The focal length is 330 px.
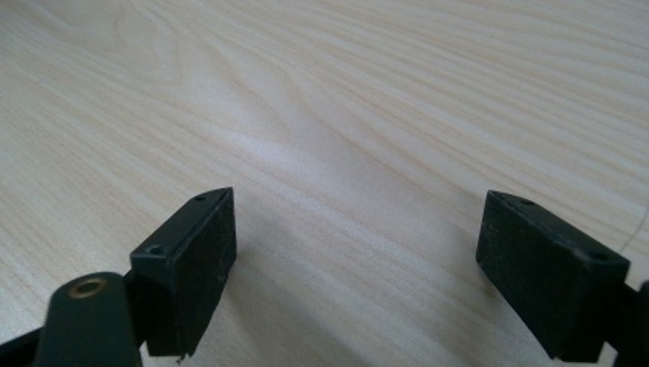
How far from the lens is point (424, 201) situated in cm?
11.4

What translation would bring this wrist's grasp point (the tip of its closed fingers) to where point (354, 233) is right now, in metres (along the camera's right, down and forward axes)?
(0.001, 0.010, -0.003)

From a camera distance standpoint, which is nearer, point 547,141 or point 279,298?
point 279,298

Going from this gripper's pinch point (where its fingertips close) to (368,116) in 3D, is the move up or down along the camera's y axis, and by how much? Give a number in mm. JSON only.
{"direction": "up", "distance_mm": 33}

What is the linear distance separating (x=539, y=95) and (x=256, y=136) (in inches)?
4.63

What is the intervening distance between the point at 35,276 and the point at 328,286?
91 mm

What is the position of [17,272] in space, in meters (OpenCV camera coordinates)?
(-0.096, 0.028, 0.103)

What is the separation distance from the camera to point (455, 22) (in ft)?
0.528

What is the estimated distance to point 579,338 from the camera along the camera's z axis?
6.3 centimetres

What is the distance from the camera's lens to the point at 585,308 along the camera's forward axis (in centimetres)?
6.1

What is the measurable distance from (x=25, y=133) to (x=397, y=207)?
14.6 centimetres

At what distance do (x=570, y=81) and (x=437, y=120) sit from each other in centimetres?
6.4

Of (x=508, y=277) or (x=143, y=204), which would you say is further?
(x=143, y=204)

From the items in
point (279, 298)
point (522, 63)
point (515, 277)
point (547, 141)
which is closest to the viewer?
point (515, 277)

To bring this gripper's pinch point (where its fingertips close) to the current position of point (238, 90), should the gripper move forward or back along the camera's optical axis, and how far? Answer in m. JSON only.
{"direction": "forward", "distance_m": 0.028}

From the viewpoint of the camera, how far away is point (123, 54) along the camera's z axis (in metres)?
0.152

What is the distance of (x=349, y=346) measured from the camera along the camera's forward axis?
0.093 metres

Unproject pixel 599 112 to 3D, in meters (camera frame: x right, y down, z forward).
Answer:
(0.111, -0.029, 0.133)

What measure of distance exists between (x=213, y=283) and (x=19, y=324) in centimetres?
6.9

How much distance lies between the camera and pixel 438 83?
5.57 inches

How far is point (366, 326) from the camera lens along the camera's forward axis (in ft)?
0.312

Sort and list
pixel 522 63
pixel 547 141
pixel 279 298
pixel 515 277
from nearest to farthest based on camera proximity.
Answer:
pixel 515 277, pixel 279 298, pixel 547 141, pixel 522 63

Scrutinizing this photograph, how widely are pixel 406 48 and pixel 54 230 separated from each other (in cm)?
15.5

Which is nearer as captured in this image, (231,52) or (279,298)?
(279,298)

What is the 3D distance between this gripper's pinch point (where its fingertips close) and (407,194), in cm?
2.1

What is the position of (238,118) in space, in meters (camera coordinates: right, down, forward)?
(-0.034, -0.026, 0.133)

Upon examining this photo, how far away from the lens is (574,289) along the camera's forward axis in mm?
61
